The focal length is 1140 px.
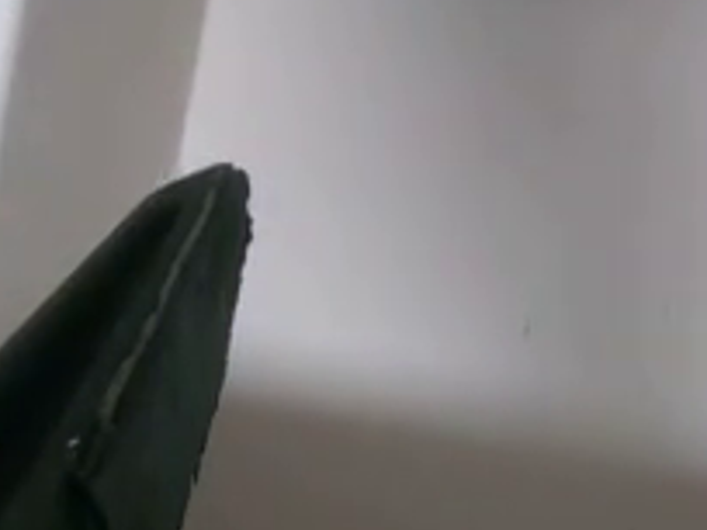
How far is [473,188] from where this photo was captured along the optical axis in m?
0.453

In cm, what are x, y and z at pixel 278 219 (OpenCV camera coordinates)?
(-2.7, -1.8, 46.6)

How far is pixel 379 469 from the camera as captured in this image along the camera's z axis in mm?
460

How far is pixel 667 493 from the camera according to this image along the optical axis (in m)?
0.437

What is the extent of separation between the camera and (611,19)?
44.4cm

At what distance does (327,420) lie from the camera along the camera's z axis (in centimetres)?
46.3

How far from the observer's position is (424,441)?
45.6 cm

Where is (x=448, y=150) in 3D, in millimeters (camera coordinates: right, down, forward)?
(39, -46, 454)

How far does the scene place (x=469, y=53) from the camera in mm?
452

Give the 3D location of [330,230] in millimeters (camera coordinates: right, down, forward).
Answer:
(-7, -14, 463)

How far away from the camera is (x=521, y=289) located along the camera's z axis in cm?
44.9

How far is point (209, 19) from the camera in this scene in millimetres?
469
